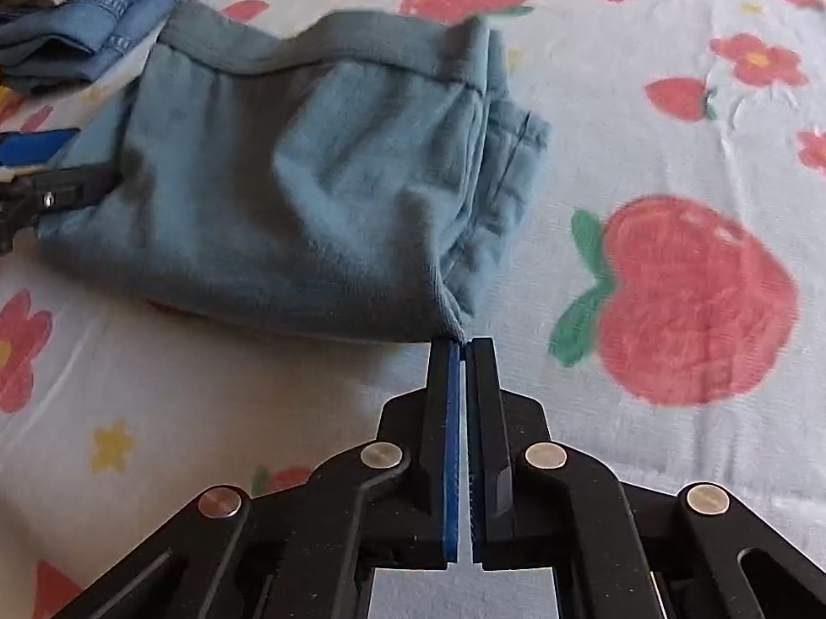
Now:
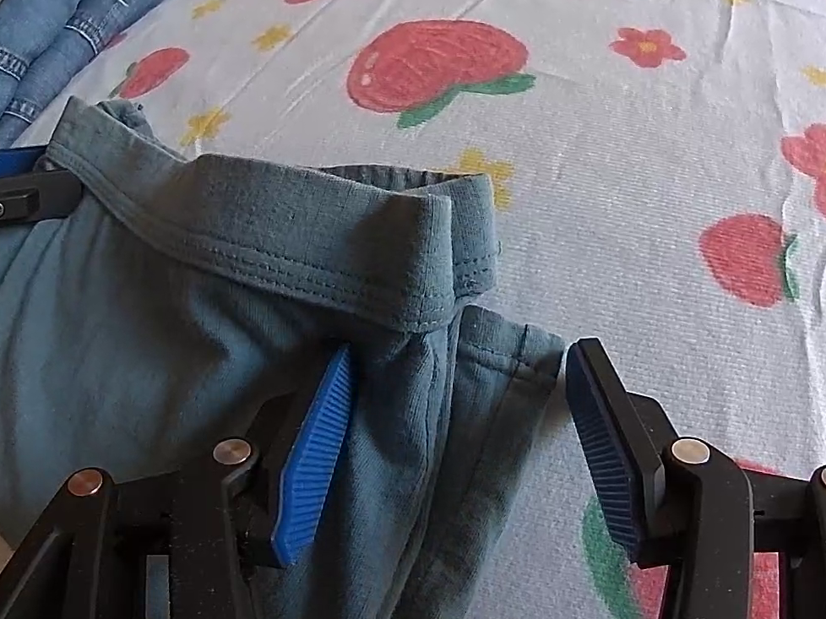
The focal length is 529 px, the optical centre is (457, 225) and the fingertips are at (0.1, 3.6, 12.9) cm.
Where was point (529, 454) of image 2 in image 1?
[532, 178]
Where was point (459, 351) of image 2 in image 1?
[489, 117]
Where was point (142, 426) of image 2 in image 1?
[257, 195]
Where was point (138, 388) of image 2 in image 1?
[259, 174]
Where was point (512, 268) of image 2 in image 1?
[519, 97]
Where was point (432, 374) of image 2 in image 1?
[472, 119]
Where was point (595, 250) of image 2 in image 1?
[576, 91]
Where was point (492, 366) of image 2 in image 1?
[509, 129]
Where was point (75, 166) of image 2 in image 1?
[188, 47]
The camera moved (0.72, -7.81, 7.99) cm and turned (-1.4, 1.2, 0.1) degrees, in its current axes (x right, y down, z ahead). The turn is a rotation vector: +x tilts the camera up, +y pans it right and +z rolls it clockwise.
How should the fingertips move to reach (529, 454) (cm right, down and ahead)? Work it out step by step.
In image 1: (532, 178)
Lens distortion: noticeable, but triangulation still works here
With the camera's turn undone = (532, 178) rotated by (1.4, -1.2, -0.1) degrees = (521, 165)
Parallax in y = 165 - 454 = -289 px
Pixels from centre = 165 - 225 = -60 px
Depth = (focal length * move down - pixels from centre * move ahead) / parallax = (529 * (-7.81) - (-60) * 7.99) / (-289) = (-4131.49 - (-479.4)) / (-289) = -3652.09 / (-289) = 12.6 cm
Right of the camera ~ 1.8 cm
Down from the camera ~ 5.9 cm
From the fingertips = (right, down, depth) - fingertips = (1.8, 5.9, 12.6) - (0.1, 3.6, 12.9) = (1.7, 2.3, -0.3) cm
Would the fingertips close on that exact spot? no
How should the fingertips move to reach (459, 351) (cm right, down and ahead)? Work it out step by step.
In image 1: (489, 117)
Lens distortion: small
With the camera's turn undone = (489, 117) rotated by (1.4, -1.2, -0.1) degrees = (478, 104)
Parallax in y = 104 - 351 = -247 px
Pixels from centre = 104 - 225 = -121 px
Depth = (focal length * move down - pixels from centre * move ahead) / parallax = (529 * (-7.81) - (-121) * 7.99) / (-247) = (-4131.49 - (-966.79)) / (-247) = -3164.7 / (-247) = 12.8 cm
Right of the camera = (x - centre x) * depth / focal length = (459 - 457) * 12.8 / 529 = 0.0 cm
Down from the camera = (y - centre y) * depth / focal length = (351 - 225) * 12.8 / 529 = 3.0 cm
From the fingertips = (right, down, depth) - fingertips = (0.0, 3.0, 12.8) - (0.1, 3.6, 12.9) = (-0.1, -0.6, -0.1) cm
Would the fingertips close on that exact spot? yes
